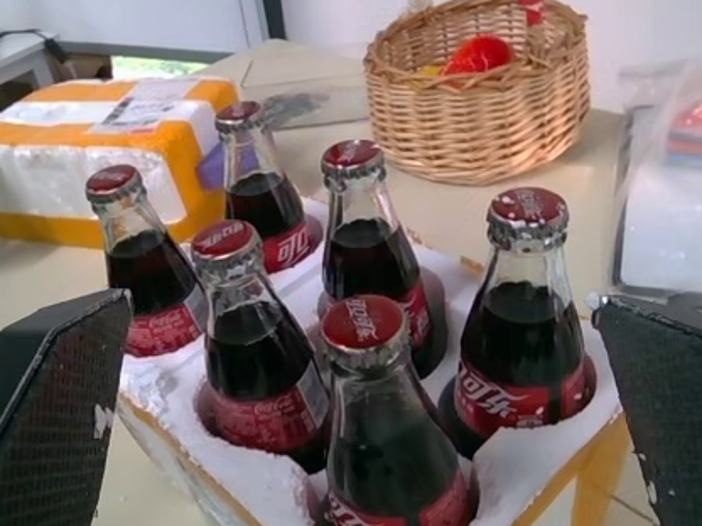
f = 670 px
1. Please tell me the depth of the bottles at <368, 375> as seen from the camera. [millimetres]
194 mm
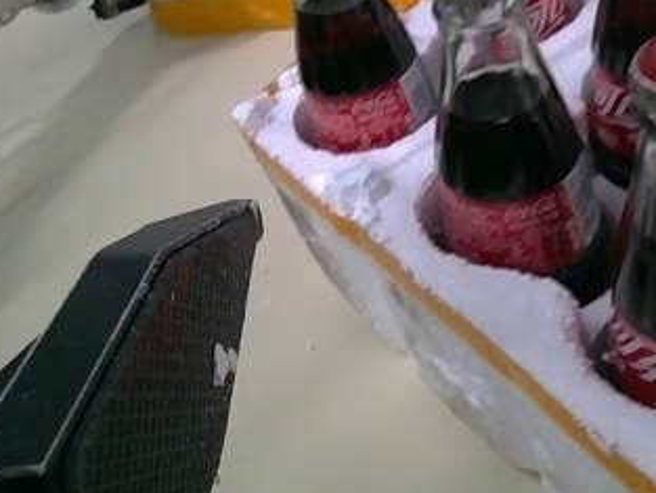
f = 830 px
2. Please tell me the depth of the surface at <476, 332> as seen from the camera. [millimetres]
229 mm
